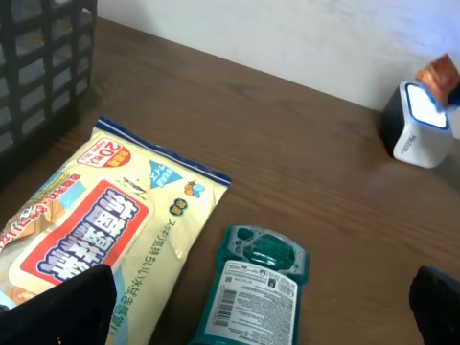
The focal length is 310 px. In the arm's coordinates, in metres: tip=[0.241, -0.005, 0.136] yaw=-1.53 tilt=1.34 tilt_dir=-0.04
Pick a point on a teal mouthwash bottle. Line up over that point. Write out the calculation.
Teal mouthwash bottle: pixel (251, 311)
Going straight down, the gripper lands: below the image
Offset right in the image ≈ 0.029 m
Offset up in the image ≈ 0.046 m
Image right, in the arm's axes = (cos(yaw), sin(yaw)) = (cos(-1.53), sin(-1.53)) = (0.041, -0.999)
Image up, in the arm's axes = (-sin(yaw), cos(yaw)) = (0.999, 0.041)
Move = offset right * image right + offset up * image up = 0.029 * (0.041, -0.999) + 0.046 * (0.999, 0.041) = (0.047, -0.027) m
Target = tip + move = (0.241, -0.005) + (0.047, -0.027) = (0.288, -0.032) m
Length of the move = sqrt(0.047^2 + (-0.027)^2) = 0.054 m
Lined up before moving (within 0.02 m)? 0.054 >= 0.02, so no
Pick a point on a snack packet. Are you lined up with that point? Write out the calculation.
Snack packet: pixel (117, 212)
Going straight down, the gripper lands: below the image
Offset right in the image ≈ -0.075 m
Offset up in the image ≈ 0.104 m
Image right, in the arm's axes = (cos(yaw), sin(yaw)) = (cos(-1.53), sin(-1.53)) = (0.041, -0.999)
Image up, in the arm's axes = (-sin(yaw), cos(yaw)) = (0.999, 0.041)
Move = offset right * image right + offset up * image up = -0.075 * (0.041, -0.999) + 0.104 * (0.999, 0.041) = (0.101, 0.079) m
Target = tip + move = (0.241, -0.005) + (0.101, 0.079) = (0.342, 0.074) m
Length of the move = sqrt(0.101^2 + 0.079^2) = 0.128 m
Lined up (within 0.02 m)? 0.128 >= 0.02, so no
